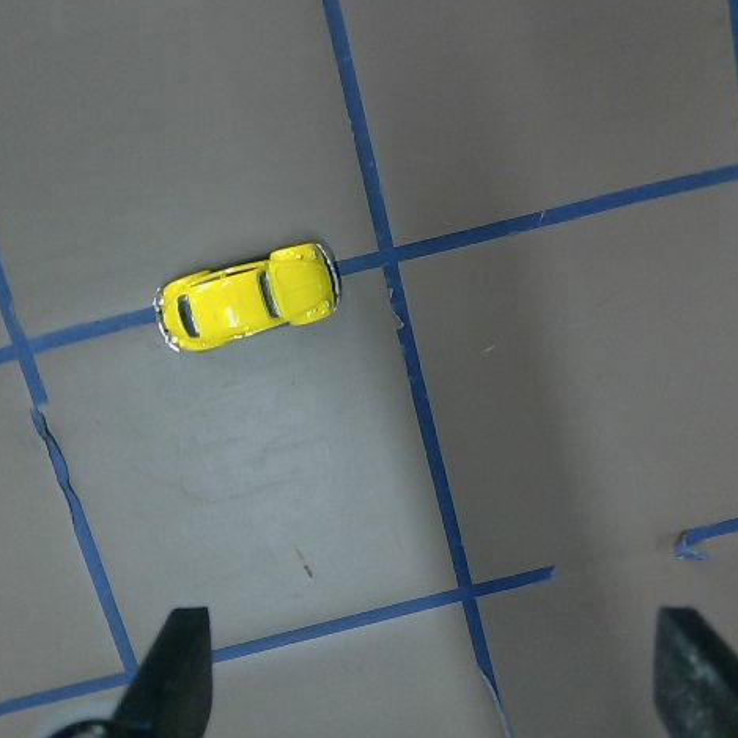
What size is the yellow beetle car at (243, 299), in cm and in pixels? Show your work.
True size: about 11.5 cm
Endpoints: (157, 322), (337, 275)
Size in the image = sqrt((337 - 157)^2 + (322 - 275)^2) = 186 px
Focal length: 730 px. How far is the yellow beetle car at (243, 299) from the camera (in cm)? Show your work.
Distance from the camera = focal length * true size / size in the image = 730 * 11.5 / 186 = 45.1 cm
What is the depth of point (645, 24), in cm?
44.6
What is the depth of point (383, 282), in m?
0.470
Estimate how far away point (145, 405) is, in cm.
47.8
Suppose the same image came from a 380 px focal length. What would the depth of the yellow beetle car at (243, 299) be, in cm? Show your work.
Distance from the camera = focal length * true size / size in the image = 380 * 11.5 / 186 = 23.5 cm
